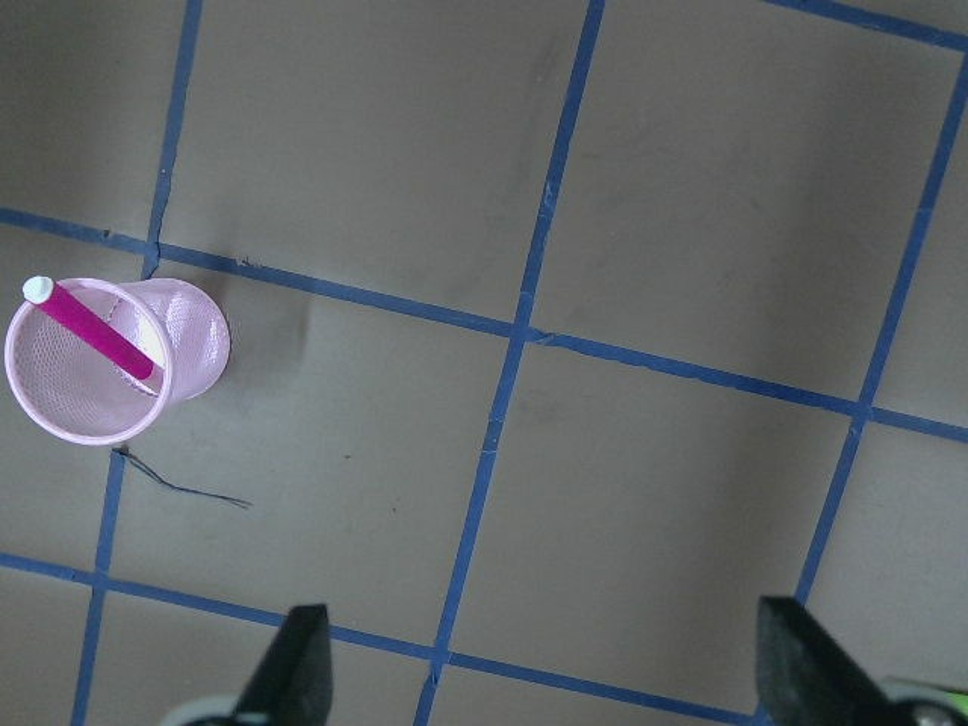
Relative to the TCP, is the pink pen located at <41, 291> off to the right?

Nope

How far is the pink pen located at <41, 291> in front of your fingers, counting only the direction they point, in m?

0.195 metres

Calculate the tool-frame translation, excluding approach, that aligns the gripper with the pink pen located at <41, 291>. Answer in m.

Left 0.233 metres and up 0.072 metres

